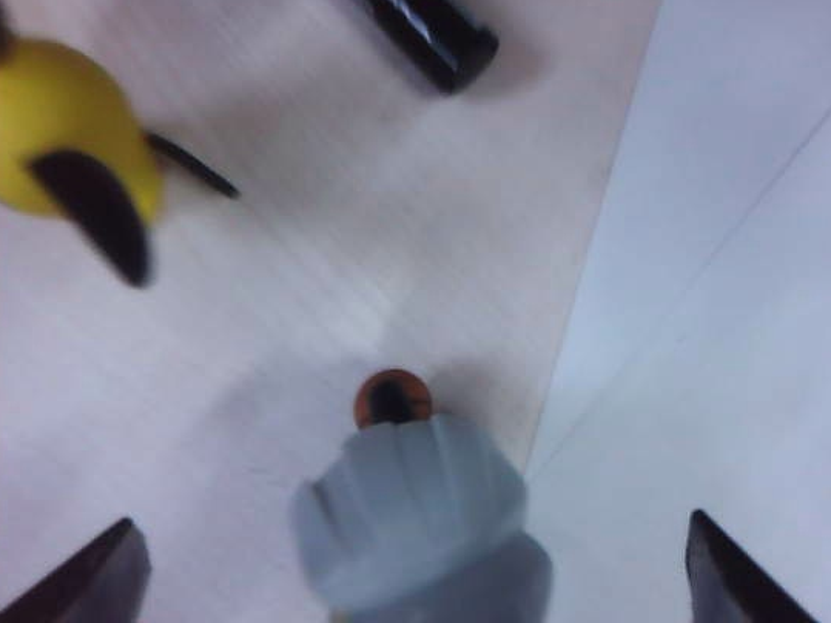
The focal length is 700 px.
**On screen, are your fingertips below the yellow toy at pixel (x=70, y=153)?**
yes

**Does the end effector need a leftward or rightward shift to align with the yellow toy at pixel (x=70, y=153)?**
left

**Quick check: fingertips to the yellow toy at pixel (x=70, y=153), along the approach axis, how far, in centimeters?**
4.0 cm

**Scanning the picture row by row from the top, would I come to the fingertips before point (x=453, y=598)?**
yes

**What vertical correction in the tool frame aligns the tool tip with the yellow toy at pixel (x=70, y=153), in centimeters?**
up 3.6 cm

